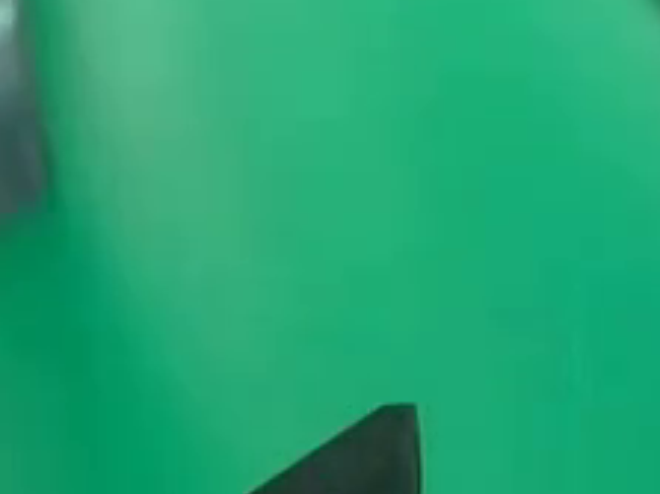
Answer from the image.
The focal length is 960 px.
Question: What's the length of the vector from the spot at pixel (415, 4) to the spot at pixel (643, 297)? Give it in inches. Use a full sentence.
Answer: The actual distance between the spot at pixel (415, 4) and the spot at pixel (643, 297) is close to 8.8 in.

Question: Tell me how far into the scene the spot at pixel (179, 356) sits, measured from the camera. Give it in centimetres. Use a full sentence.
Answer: From where the picture was taken, the spot at pixel (179, 356) is about 34.6 cm away.

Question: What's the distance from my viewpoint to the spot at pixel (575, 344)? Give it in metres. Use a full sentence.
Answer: The distance from the camera to the spot at pixel (575, 344) is 0.342 m.

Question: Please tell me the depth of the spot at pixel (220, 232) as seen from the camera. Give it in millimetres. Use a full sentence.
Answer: Seen from the camera, the spot at pixel (220, 232) lies at a depth of 389 mm.

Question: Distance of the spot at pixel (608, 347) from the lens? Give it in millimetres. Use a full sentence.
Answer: The spot at pixel (608, 347) is at a depth of 340 mm.

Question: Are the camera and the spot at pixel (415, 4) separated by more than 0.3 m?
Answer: yes

